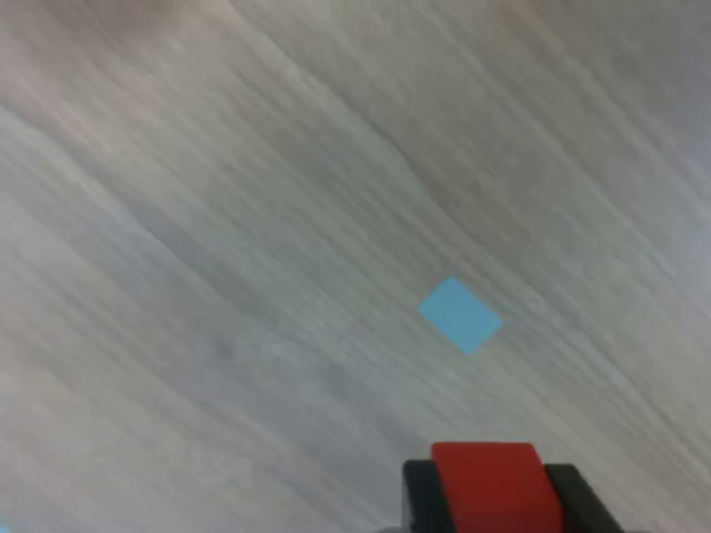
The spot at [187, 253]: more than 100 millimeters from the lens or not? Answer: yep
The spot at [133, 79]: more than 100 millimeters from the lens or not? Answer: yep
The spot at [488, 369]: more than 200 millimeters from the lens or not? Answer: yep
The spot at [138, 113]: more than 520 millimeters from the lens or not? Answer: nope
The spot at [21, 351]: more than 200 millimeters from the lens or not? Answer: yep
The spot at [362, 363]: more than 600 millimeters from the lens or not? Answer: nope
